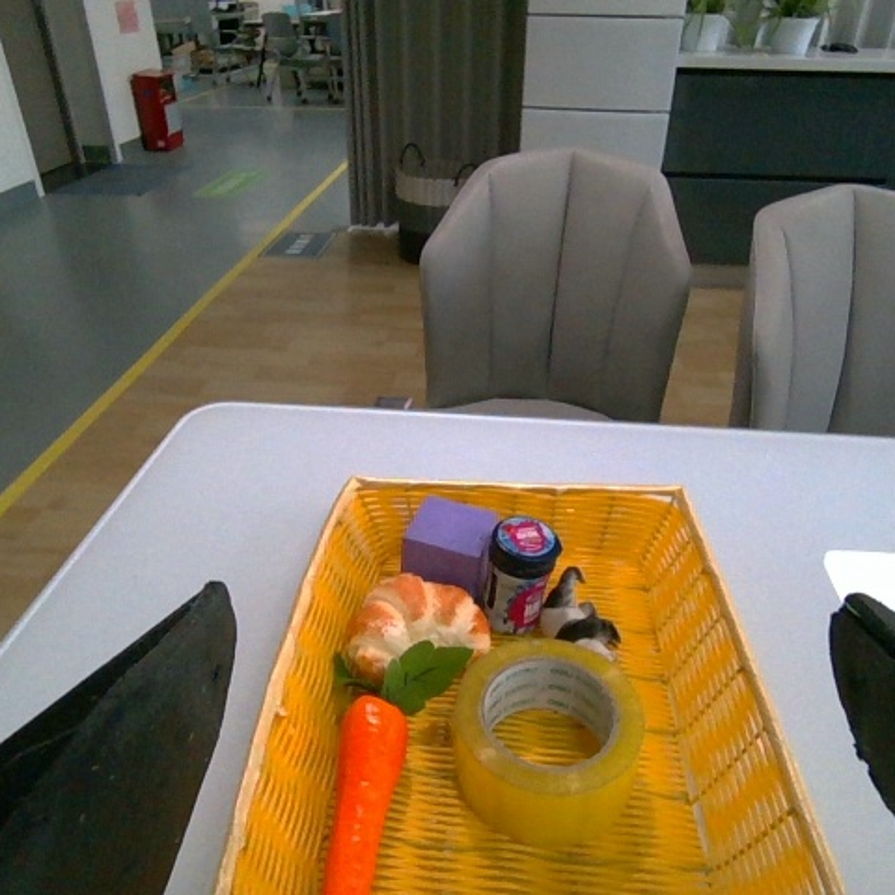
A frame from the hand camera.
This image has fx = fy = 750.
| end effector to the tape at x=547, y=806 axial | 16.9 cm |
| the yellow basket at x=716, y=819 depth along approach from the jaw tips | 18.1 cm |
| the tape left/right of gripper | Right |
| required lateral move for the yellow basket | Right |
| the tape up/down offset (gripper frame) | 28.5 cm down |
